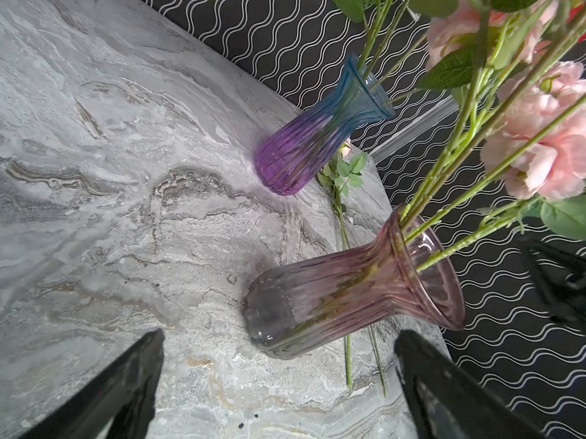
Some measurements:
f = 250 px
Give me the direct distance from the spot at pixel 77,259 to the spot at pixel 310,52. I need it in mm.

613mm

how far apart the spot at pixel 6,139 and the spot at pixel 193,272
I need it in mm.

209mm

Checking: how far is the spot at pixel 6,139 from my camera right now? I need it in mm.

212mm

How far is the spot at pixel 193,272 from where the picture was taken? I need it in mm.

284mm

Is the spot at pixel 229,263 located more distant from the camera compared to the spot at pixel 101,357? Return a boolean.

true

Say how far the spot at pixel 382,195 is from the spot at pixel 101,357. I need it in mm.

799mm

